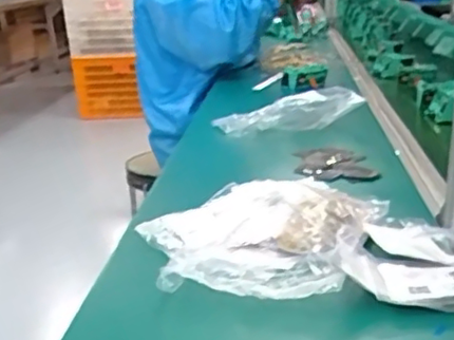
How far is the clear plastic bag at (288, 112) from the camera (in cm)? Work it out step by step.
Edges: (211, 124), (365, 100)
Actual size ≈ 23.9 cm
Apparent size = sqrt((365 - 211)^2 + (124 - 100)^2) = 156 px
Focal length ≈ 660 px
Depth = focal length * actual size / apparent size = 660 * 23.9 / 156 = 101.1 cm
